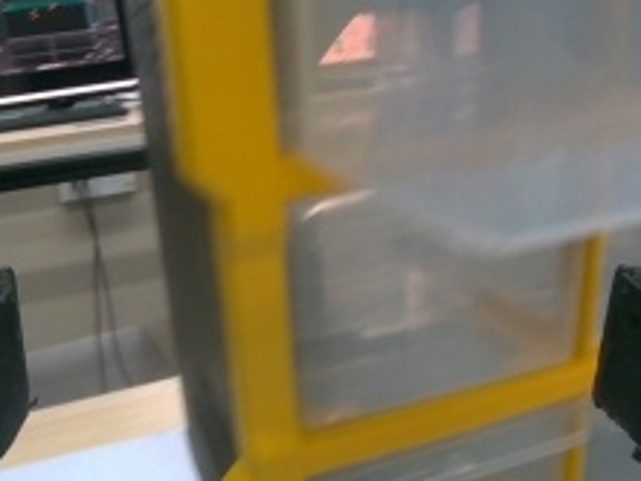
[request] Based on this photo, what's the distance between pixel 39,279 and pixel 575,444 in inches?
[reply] 48
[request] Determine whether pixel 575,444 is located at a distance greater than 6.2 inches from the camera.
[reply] yes
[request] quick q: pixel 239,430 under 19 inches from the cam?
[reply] yes
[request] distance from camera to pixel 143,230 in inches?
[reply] 52
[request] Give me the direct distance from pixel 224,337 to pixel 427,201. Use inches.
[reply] 3
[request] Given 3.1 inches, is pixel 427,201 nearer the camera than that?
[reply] no
